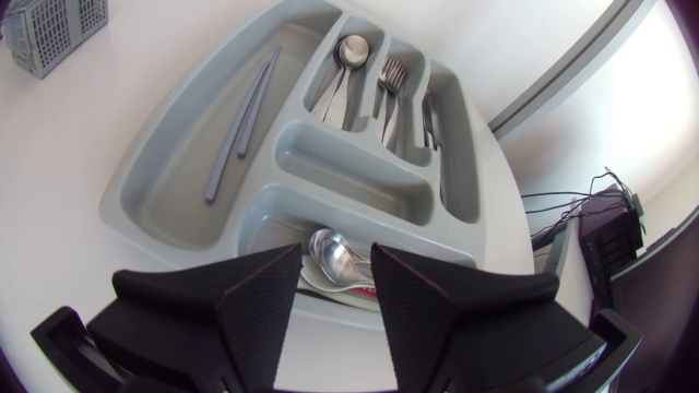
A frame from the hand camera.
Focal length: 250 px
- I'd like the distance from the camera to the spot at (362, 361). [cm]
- 14.8 cm.
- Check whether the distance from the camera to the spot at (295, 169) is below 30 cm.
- Yes.
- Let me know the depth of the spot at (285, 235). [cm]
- 16.7 cm.
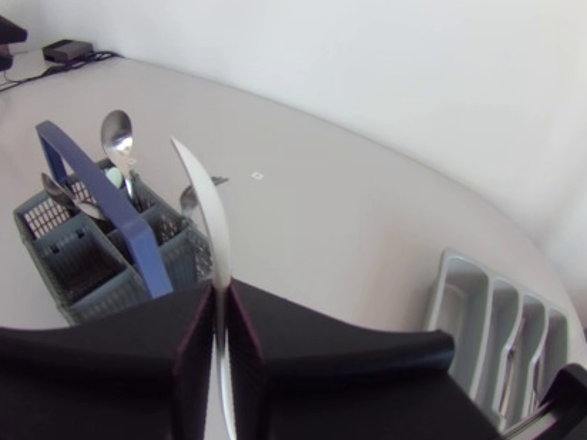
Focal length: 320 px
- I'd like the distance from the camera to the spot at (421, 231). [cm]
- 52.8 cm.
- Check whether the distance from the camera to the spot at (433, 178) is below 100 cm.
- Yes.
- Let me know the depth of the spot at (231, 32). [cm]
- 69.4 cm.
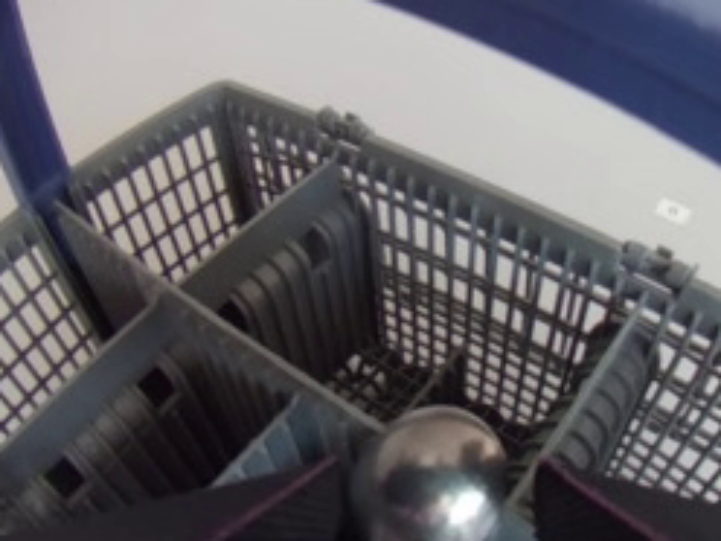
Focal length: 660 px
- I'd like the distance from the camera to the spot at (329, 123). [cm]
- 20.2 cm.
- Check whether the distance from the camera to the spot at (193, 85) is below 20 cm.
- No.
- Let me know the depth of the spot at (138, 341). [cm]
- 17.8 cm.
